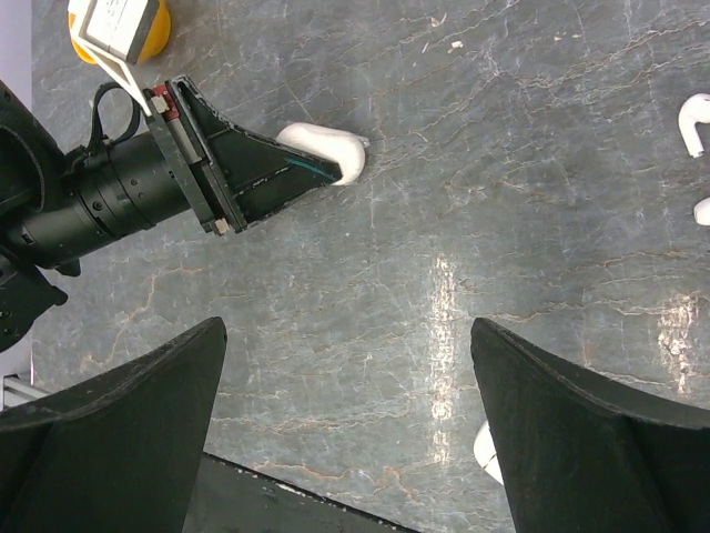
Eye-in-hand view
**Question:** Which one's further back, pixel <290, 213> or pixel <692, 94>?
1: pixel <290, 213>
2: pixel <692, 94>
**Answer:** 1

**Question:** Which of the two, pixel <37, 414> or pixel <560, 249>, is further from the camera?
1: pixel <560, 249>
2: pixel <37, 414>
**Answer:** 1

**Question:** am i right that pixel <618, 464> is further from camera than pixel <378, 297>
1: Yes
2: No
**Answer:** 2

